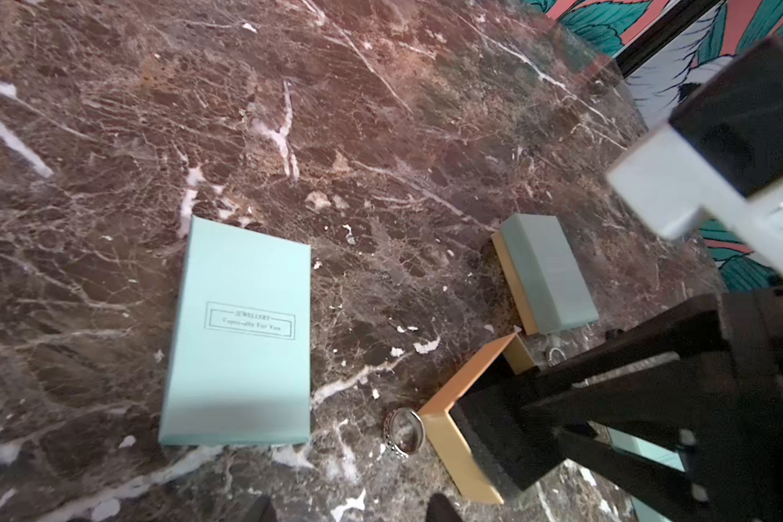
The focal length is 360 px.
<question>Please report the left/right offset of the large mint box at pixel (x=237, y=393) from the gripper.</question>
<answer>4.0 centimeters left</answer>
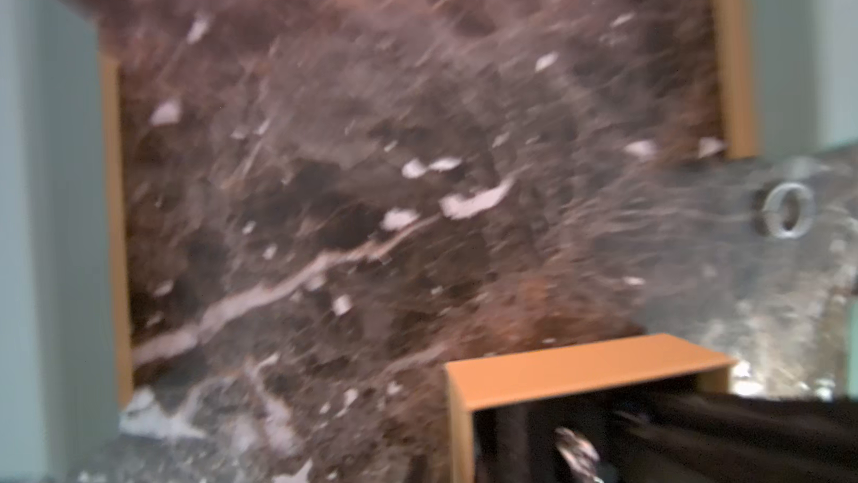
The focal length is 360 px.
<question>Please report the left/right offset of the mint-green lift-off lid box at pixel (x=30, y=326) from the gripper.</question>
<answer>7.1 centimeters left</answer>
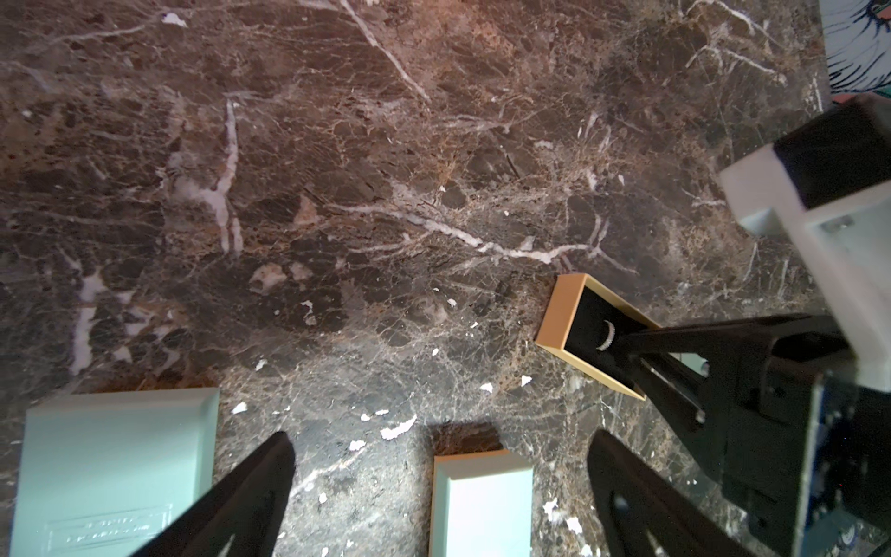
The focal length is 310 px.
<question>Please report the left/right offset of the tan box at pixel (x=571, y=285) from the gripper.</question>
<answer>8.8 centimeters right</answer>
